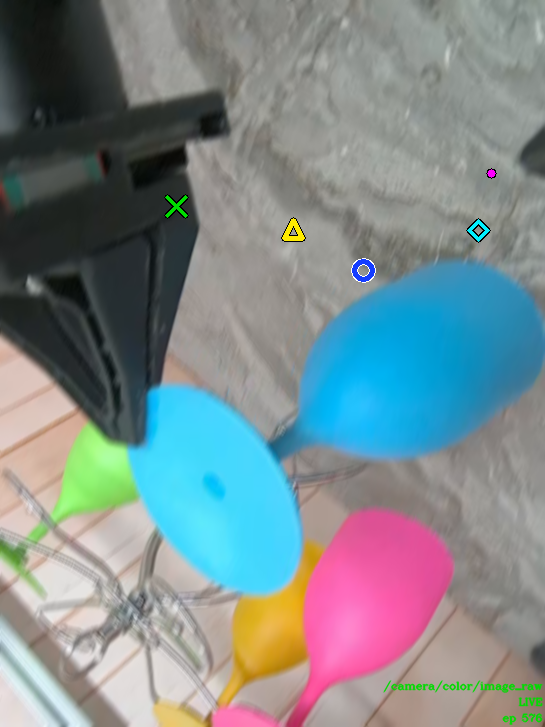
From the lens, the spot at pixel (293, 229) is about 0.548 m away.
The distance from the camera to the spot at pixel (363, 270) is 0.520 m.
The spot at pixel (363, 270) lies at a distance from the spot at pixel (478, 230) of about 0.106 m.
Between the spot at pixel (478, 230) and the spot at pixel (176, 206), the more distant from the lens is the spot at pixel (478, 230).
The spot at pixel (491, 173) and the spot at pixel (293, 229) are 0.181 m apart.
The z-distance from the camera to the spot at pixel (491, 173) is 0.417 m.
